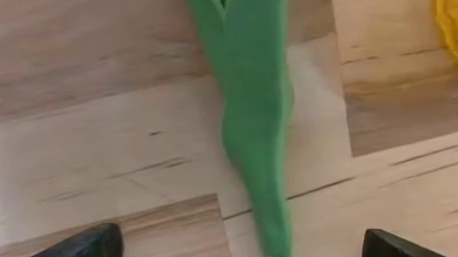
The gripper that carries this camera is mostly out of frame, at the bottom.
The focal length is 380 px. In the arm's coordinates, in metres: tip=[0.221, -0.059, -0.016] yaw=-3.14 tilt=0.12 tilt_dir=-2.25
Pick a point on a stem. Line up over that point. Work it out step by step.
Stem: at (274, 234)
Spot straight below the gripper: (244, 246)
Gap right in the image: about 0.005 m
Gap up in the image: about 0.009 m
Image right, in the arm's axes = (cos(yaw), sin(yaw)) = (cos(-3.14), sin(-3.14)) = (-1.000, -0.002)
Image up, in the arm's axes = (-sin(yaw), cos(yaw)) = (0.002, -1.000)
Move = gap right * image right + gap up * image up = 0.005 * (-1.000, -0.002) + 0.009 * (0.002, -1.000) = (-0.005, -0.009) m
Target = tip + move = (0.221, -0.059) + (-0.005, -0.009) = (0.216, -0.068) m
Length of the move = sqrt((-0.005)^2 + (-0.009)^2) = 0.010 m
Lined up before the move (within 0.02 m)? 0.010 < 0.02, so yes
